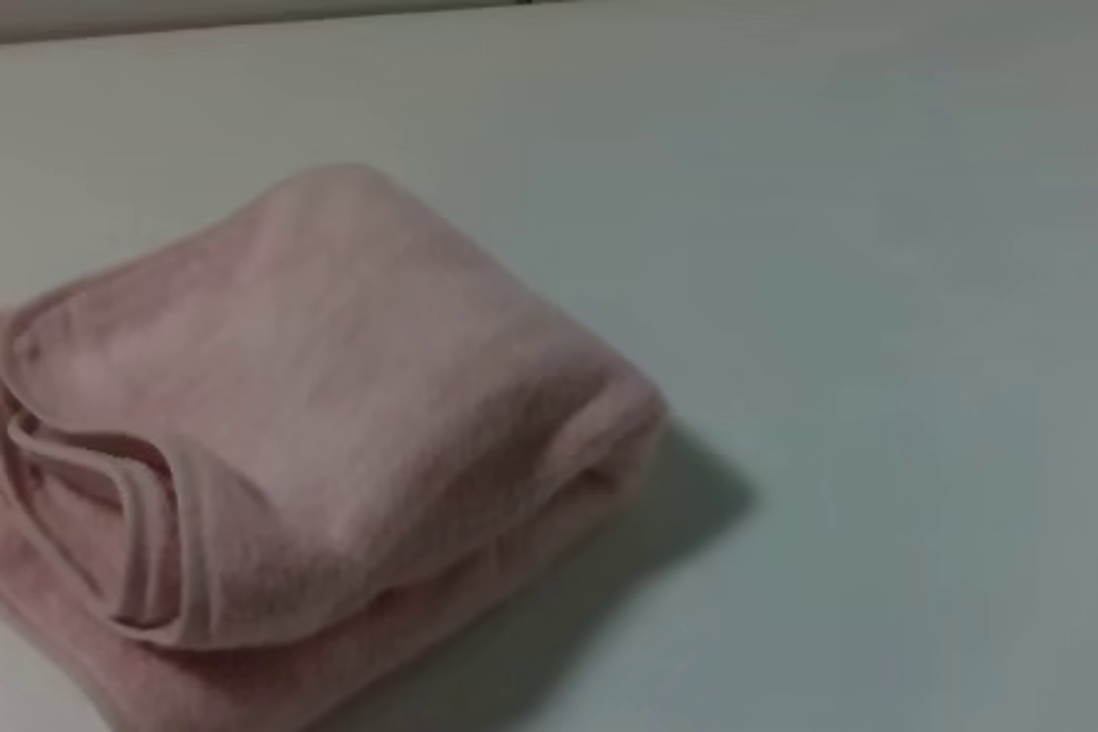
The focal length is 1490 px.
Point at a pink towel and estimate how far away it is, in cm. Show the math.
Position in the image: (255, 458)
Edges: (3, 610), (514, 280)
Size in the image = sqrt((514 - 3)**2 + (610 - 280)**2) = 608 px
Actual size ~ 17.9 cm
Distance = focal length * actual size / size in the image = 1490 * 17.9 / 608 = 43.9 cm
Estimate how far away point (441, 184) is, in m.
0.584
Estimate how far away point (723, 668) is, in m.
0.435
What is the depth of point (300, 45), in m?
0.648
